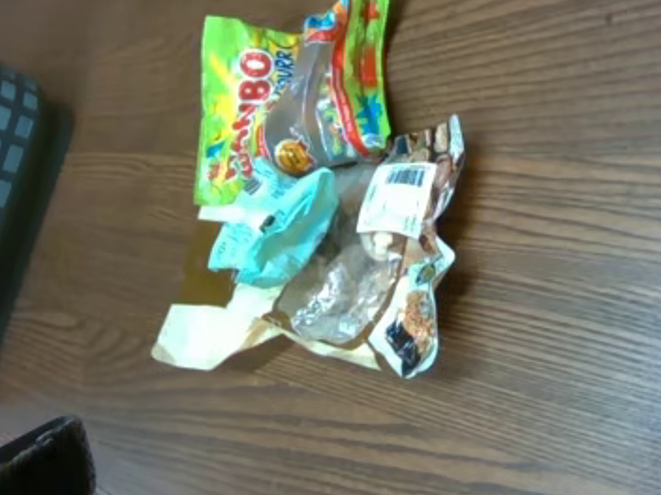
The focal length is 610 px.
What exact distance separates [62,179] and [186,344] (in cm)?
33.5

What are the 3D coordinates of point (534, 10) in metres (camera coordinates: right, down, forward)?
(0.125, -0.146, 0.359)

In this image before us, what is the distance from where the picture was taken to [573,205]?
0.318 metres

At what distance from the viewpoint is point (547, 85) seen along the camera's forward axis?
1.123ft

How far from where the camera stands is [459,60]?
15.16 inches

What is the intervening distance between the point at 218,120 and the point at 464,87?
190 mm

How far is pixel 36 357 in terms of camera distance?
0.613 metres

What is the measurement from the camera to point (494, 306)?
1.094ft

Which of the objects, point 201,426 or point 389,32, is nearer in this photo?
point 389,32

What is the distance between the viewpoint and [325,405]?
39.0 cm

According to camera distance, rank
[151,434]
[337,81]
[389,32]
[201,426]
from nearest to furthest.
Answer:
[337,81] → [389,32] → [201,426] → [151,434]

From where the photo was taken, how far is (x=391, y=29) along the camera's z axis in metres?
0.427

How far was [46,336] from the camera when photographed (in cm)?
61.0

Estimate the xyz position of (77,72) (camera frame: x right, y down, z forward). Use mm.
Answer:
(-281, -197, 700)

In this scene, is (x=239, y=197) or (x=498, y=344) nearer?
(x=498, y=344)

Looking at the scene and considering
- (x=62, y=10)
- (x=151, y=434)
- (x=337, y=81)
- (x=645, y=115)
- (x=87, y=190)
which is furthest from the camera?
(x=62, y=10)

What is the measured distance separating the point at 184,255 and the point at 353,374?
19.6 cm

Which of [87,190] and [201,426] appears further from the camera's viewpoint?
[87,190]

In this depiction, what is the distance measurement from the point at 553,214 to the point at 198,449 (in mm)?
299

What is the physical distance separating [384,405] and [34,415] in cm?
38.6

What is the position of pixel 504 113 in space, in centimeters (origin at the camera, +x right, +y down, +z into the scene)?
(10.5, -8.1, 35.6)

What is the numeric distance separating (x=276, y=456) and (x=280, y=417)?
25 mm

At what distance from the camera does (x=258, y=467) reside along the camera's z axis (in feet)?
1.355
